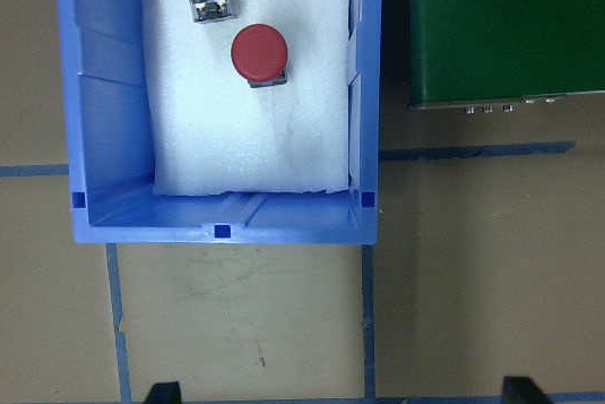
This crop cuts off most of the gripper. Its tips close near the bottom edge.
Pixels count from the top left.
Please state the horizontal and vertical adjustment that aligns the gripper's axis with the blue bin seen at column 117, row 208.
Left 147 mm, then up 29 mm
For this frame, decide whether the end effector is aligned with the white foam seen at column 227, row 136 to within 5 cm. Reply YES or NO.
NO
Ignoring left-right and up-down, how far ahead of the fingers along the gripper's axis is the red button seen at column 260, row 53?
Around 210 mm
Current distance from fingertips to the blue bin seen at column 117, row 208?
Around 275 mm
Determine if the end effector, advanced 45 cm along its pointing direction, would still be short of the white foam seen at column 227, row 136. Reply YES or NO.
NO
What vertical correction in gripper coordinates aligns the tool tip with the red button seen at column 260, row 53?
Up 137 mm
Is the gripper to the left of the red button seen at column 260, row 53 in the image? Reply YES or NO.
NO
